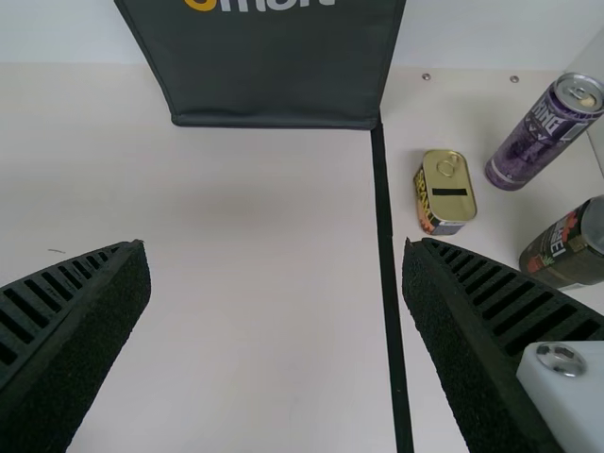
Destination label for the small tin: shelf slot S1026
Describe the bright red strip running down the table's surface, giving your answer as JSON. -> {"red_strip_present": false, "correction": "The strip running down the table is black, not red."}
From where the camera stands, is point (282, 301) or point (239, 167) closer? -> Point (282, 301)
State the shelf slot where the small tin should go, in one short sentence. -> The small tin should go to shelf slot S1026.
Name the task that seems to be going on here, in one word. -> Grasping
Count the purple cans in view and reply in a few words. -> One purple can
